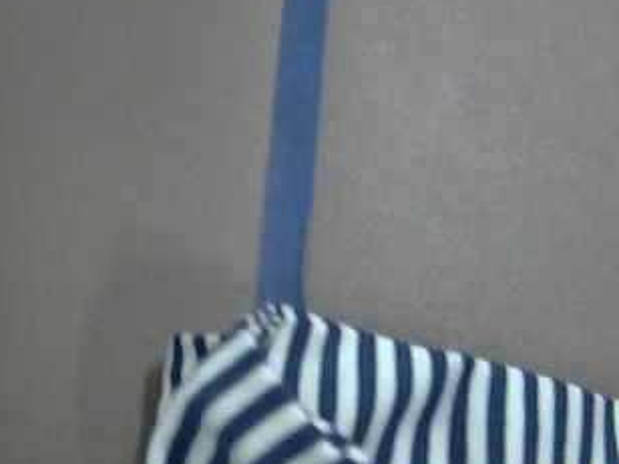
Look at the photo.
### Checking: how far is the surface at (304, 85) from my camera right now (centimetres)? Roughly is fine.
20 cm

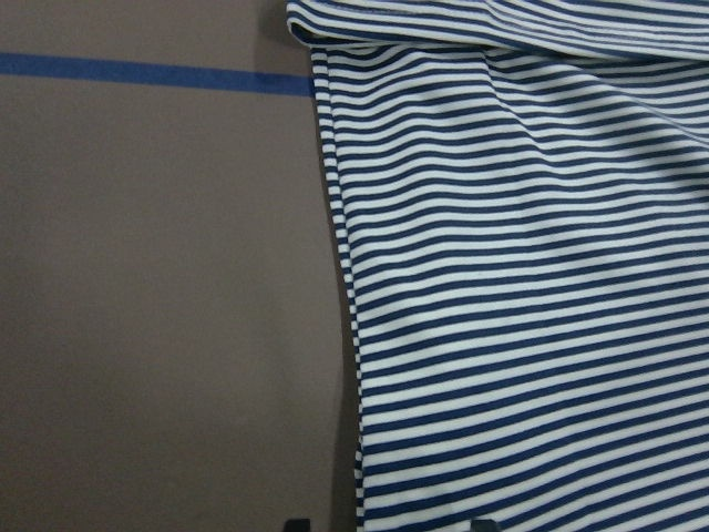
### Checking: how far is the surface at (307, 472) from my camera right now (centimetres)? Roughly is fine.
18 cm

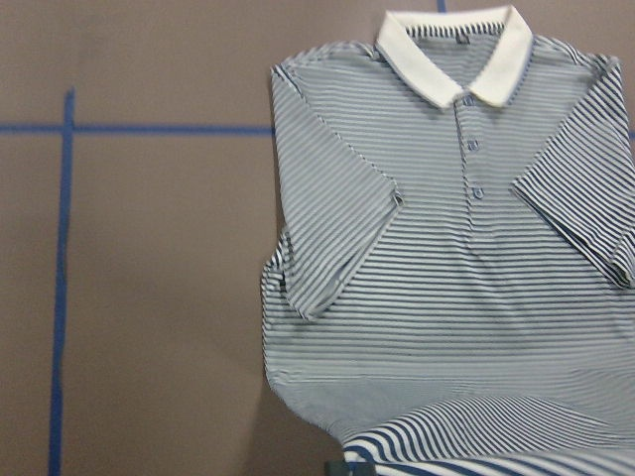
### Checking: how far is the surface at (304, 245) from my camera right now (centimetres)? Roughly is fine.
46 cm

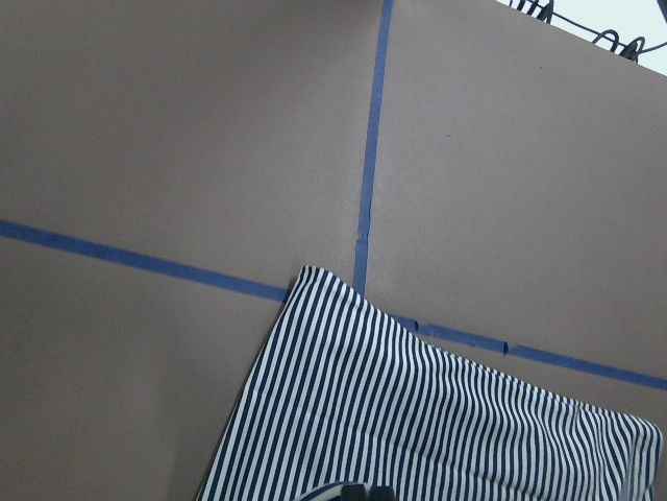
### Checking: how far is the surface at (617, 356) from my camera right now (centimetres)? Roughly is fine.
41 cm

